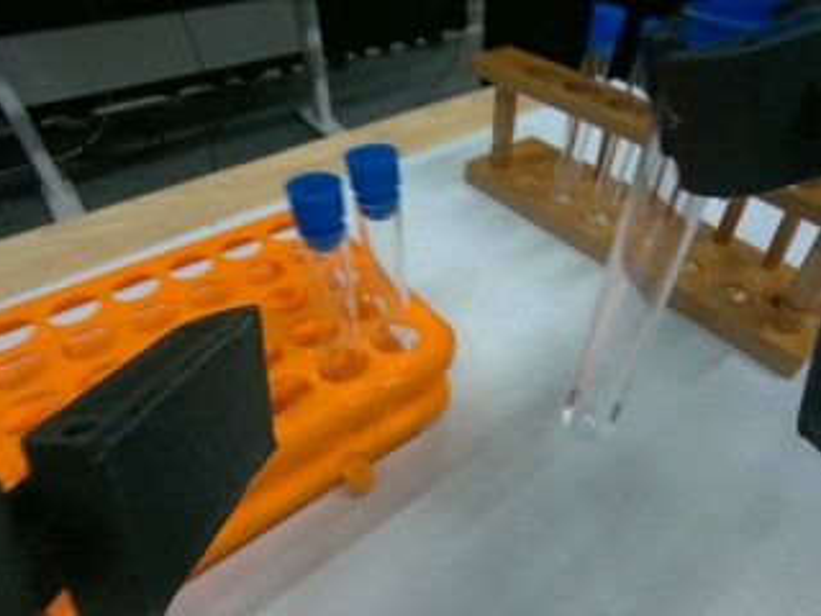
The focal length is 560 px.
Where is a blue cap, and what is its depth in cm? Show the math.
Position in the image: (314, 188)
Edges: (311, 172), (321, 249)
Span in pixels = √((321 − 311)² + (249 − 172)²) = 78 px
Real span ≈ 2.2 cm
Depth = focal length × real span / span in pixels = 560 × 2.2 / 78 = 15.8 cm
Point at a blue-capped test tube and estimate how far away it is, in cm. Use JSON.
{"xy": [329, 329], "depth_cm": 18.8}
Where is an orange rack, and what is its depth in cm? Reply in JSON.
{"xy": [26, 355], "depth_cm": 19.8}
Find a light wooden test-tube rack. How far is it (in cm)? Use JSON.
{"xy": [755, 301], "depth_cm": 28.7}
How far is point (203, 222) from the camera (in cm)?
37.8
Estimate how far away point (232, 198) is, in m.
0.400
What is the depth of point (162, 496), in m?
0.063
